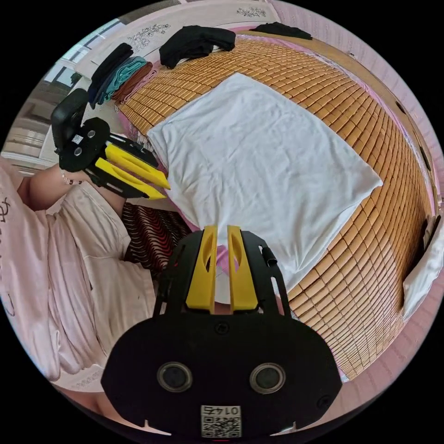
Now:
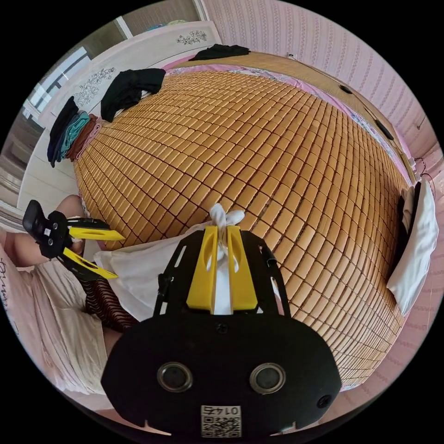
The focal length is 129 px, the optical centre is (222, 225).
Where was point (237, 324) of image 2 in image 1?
on the gripper
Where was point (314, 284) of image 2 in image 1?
[374, 271]
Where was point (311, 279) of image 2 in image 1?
[374, 267]
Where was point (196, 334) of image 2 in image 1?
on the gripper
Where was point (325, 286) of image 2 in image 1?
[378, 274]
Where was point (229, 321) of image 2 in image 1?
on the gripper
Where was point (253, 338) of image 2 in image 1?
on the gripper
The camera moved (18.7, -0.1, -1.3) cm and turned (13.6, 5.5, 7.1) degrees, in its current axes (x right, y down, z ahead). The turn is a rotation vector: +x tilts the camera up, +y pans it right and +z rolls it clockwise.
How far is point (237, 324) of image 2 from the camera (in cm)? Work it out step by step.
Match in image 1: it moves with the camera, so can't triangulate
Depth by eye ≈ 4.5 cm
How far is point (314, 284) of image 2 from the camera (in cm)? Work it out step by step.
Match in image 1: (374, 271)
Lens distortion: too large to triangulate
Depth by eye ≈ 17.2 cm
